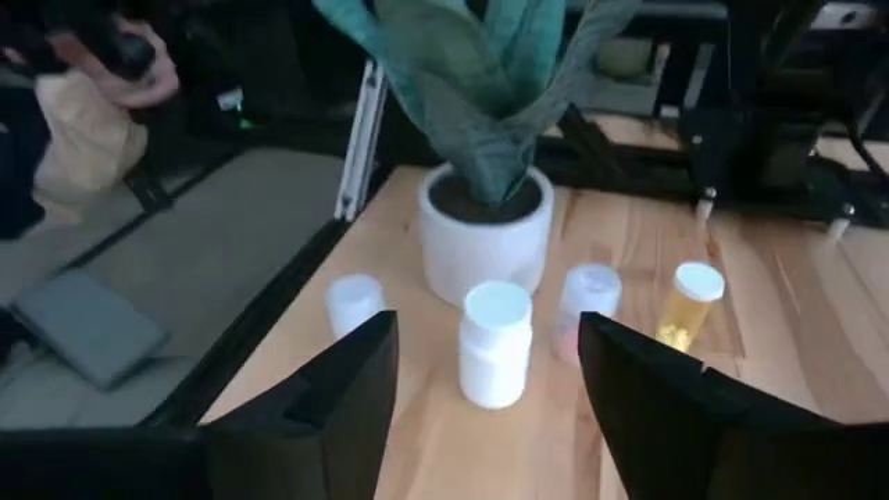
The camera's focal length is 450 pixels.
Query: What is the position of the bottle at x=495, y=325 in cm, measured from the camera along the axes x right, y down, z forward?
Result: (2.1, 3.8, 22.6)
